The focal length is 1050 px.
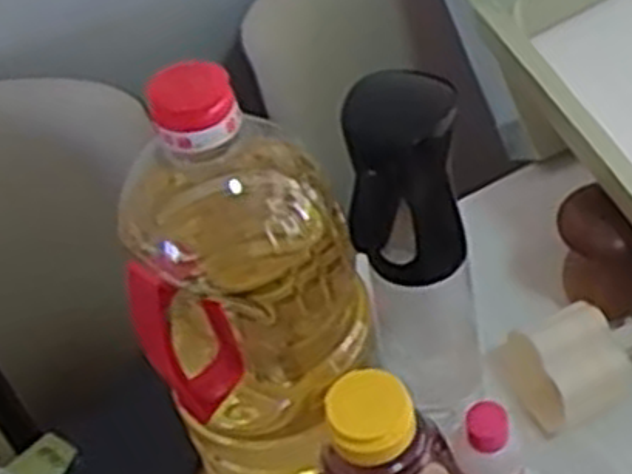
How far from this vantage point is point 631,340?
0.617 m

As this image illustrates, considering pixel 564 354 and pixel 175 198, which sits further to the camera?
pixel 564 354

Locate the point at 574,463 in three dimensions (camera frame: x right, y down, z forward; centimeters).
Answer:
(15.2, 13.4, 60.5)

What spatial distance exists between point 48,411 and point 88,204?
6.41 inches

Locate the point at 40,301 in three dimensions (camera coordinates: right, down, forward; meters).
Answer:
(-0.208, 0.049, 0.840)

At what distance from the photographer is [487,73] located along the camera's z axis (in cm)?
77.9

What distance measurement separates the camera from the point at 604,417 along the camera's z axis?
0.611 metres

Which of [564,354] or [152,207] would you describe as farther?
[564,354]

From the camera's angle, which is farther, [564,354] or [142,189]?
[564,354]

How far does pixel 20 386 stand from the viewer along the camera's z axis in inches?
33.16

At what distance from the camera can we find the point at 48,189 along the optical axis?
80.7cm

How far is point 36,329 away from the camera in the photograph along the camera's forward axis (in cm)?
84.4

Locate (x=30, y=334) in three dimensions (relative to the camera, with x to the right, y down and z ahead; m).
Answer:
(-0.216, 0.075, 0.844)

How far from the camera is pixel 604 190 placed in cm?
63.4

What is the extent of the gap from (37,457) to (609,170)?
1.547 ft

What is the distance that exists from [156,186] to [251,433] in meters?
0.133

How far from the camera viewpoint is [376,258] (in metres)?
0.526

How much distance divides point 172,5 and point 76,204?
0.244 meters

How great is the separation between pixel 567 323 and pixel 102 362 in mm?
400

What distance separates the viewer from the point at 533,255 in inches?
30.27

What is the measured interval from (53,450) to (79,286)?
0.407 feet
